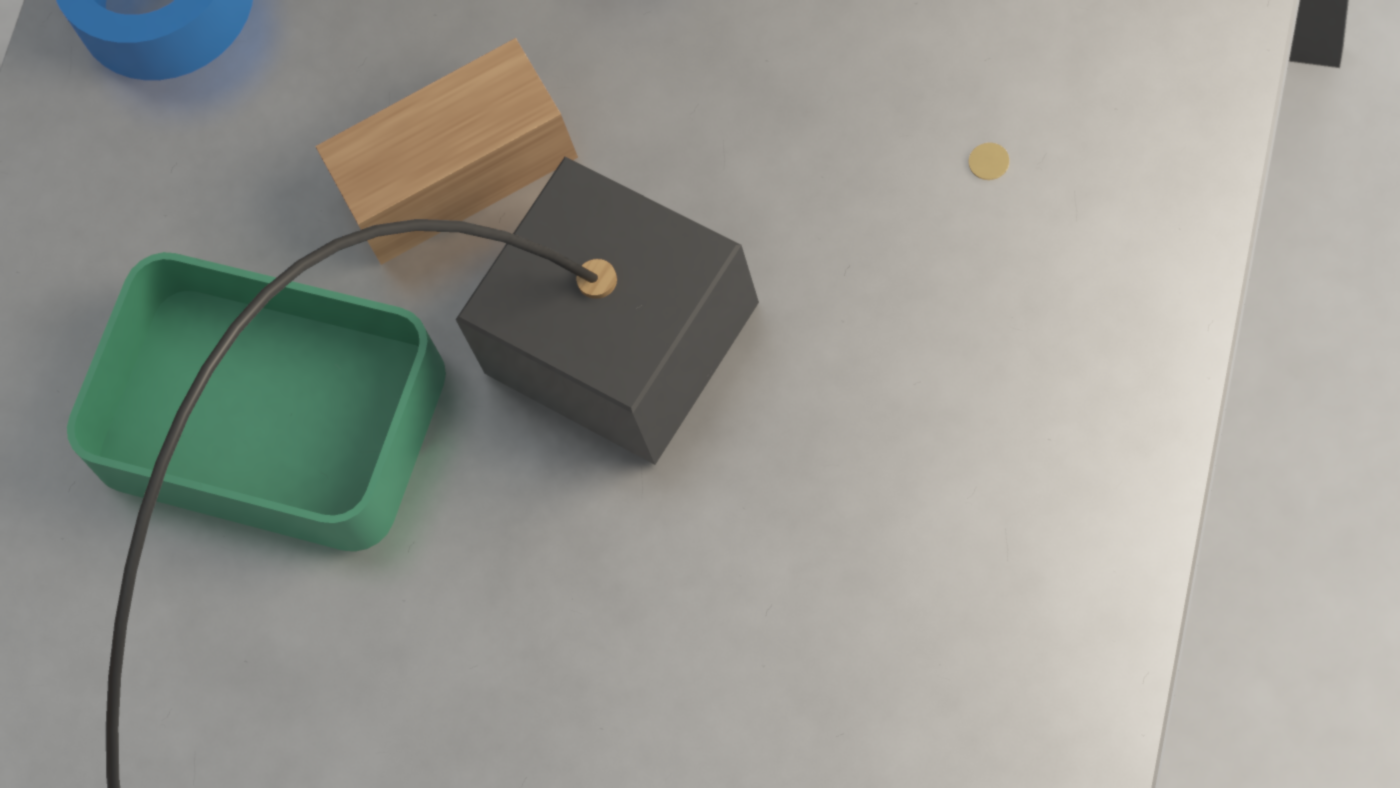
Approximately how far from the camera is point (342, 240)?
57.72 inches

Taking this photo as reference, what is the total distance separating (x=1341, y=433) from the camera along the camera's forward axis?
242.7 cm

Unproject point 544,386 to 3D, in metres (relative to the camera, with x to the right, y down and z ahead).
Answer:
(-0.087, -0.004, 1.692)

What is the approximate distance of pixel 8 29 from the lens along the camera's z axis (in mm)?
2754

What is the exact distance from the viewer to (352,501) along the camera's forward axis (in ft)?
5.66

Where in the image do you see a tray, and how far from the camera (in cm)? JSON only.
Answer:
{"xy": [270, 409], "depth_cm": 175.4}

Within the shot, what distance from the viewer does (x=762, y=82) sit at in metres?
1.79

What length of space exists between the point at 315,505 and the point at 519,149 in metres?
0.24

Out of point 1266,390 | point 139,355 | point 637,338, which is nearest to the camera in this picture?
point 637,338

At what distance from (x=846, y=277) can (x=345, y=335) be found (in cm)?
29.5

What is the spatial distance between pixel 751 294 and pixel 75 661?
0.44 m

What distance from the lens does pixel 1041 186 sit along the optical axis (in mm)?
1741

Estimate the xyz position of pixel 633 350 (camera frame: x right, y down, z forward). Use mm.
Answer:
(-36, -24, 1648)

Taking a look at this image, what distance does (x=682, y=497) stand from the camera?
170.0 cm

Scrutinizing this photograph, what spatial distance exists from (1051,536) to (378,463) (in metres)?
0.38

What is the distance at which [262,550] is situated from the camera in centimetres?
172.4

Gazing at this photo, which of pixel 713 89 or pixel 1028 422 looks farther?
pixel 713 89

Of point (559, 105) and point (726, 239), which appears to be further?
point (559, 105)
